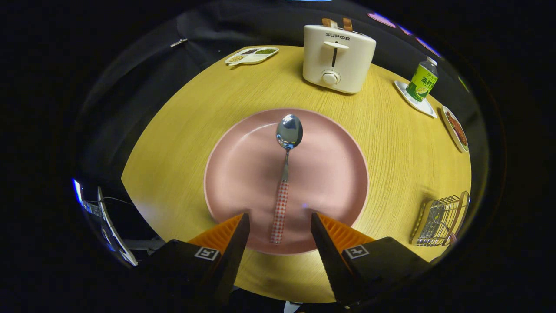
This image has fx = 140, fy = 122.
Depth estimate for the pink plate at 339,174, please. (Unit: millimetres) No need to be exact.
Seen from the camera, the pink plate at 339,174 lies at a depth of 174 mm.
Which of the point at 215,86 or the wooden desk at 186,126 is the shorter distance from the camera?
Checking the point at 215,86 against the wooden desk at 186,126, the one with less depth is the wooden desk at 186,126.
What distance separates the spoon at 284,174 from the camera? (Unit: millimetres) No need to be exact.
The estimated depth of the spoon at 284,174 from the camera is 180 mm.
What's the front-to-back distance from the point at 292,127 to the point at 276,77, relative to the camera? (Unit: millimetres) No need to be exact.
Measured from the camera, the point at 276,77 sits behind the point at 292,127 by 85 mm.
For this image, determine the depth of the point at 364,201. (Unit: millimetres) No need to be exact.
From the look of it, the point at 364,201 is 133 mm from the camera.
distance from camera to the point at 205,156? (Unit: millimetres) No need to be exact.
The estimated depth of the point at 205,156 from the camera is 209 mm.
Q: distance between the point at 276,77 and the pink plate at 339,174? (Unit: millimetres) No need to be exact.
Straight-line distance, the point at 276,77 to the pink plate at 339,174: 281 mm.
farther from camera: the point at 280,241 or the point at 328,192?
Of the point at 280,241 and the point at 328,192, the more remote from the camera is the point at 328,192.
